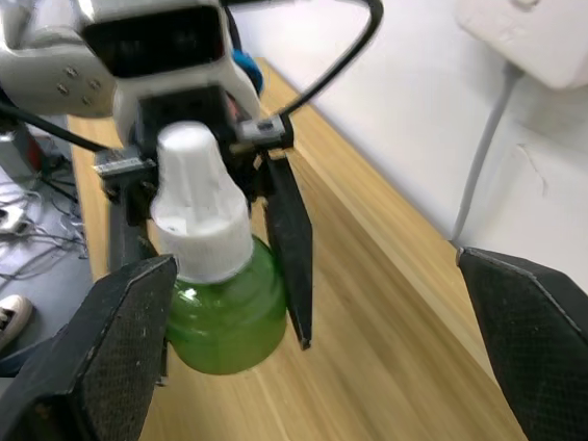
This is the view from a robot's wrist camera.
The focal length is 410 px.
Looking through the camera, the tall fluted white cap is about 0.11 meters away.
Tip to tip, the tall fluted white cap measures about 0.04 meters.
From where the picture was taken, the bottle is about 0.12 meters away.
